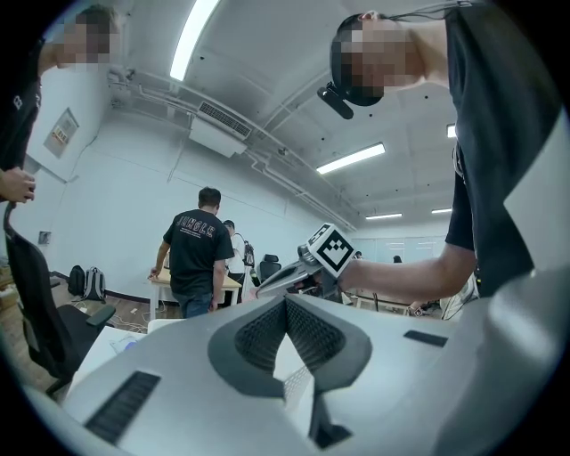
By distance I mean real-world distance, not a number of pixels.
Straight-line distance, the point at x=262, y=123 to the point at x=230, y=212: 1.87 meters.
The point at x=301, y=203 lies at a distance from the point at x=183, y=243 of about 3.60 meters.
The distance of the point at x=371, y=253 from the point at x=202, y=307 is about 5.85 meters.
